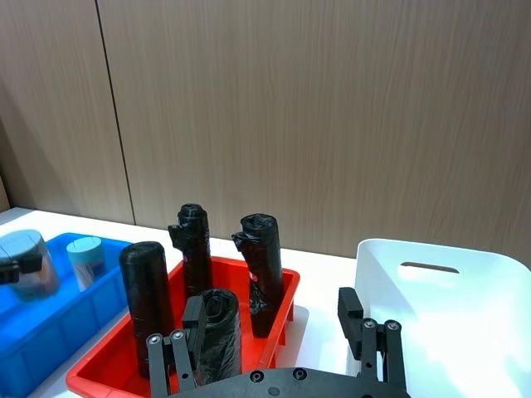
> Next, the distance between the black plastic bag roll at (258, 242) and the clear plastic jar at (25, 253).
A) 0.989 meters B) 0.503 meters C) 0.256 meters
C
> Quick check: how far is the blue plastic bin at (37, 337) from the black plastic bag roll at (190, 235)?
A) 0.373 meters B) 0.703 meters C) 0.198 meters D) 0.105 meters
C
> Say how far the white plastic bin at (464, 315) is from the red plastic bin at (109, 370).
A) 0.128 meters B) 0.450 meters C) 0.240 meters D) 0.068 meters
B
